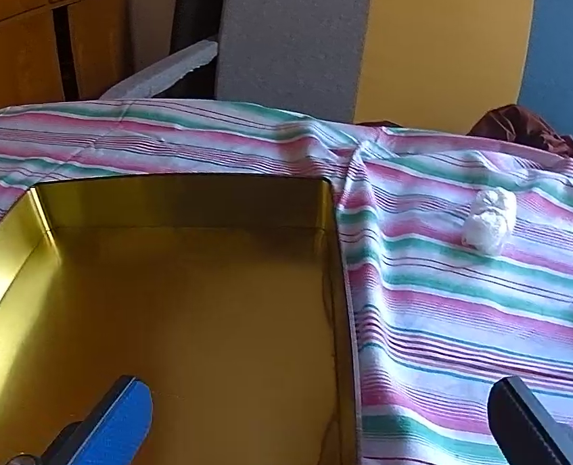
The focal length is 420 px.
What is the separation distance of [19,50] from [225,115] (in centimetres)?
80.7

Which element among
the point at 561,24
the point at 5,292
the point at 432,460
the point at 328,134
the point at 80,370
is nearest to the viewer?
the point at 432,460

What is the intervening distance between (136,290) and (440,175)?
1.088 ft

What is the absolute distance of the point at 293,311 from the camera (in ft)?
0.938

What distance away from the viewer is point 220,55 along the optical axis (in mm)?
1015

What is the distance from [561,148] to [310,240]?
52.2 cm

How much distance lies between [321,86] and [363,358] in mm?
844

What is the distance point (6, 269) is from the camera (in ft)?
0.963

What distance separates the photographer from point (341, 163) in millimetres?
417

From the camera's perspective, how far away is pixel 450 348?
0.257 metres

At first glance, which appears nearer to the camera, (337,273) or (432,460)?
(432,460)

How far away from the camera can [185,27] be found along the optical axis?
1062 millimetres

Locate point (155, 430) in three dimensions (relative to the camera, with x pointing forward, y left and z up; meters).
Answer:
(0.213, 0.077, -0.113)

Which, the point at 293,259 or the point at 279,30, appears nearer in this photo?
the point at 293,259

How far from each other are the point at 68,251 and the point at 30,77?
93.0 cm

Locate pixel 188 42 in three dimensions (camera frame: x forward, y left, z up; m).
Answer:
(1.079, 0.286, 0.544)

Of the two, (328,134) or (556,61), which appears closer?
(328,134)

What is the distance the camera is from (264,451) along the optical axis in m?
0.205

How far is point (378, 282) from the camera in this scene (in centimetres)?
29.3

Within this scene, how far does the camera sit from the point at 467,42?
812 mm

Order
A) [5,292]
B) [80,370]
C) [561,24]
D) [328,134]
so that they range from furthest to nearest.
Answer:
[561,24] > [328,134] > [5,292] > [80,370]

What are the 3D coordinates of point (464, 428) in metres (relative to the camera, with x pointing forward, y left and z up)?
(0.209, -0.104, -0.115)

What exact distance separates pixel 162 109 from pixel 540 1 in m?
0.848
